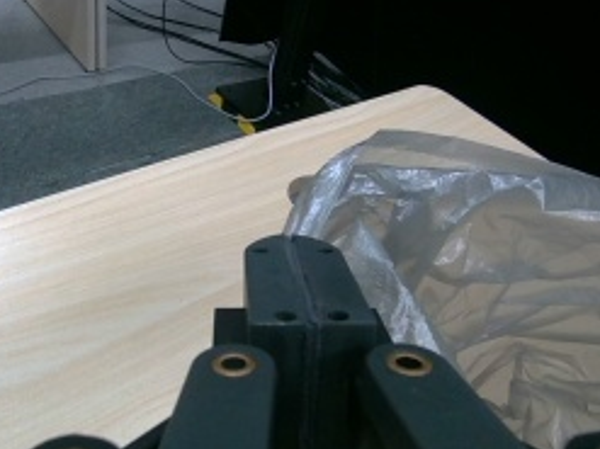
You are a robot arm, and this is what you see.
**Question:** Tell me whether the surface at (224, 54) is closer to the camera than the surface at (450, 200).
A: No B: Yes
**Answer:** A

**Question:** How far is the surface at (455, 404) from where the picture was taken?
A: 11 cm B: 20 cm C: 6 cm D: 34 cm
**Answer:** C

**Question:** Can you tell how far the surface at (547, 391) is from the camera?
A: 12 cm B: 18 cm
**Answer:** B

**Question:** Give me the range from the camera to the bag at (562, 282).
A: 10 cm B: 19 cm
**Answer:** B

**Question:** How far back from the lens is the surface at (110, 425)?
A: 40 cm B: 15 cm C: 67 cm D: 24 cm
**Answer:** D

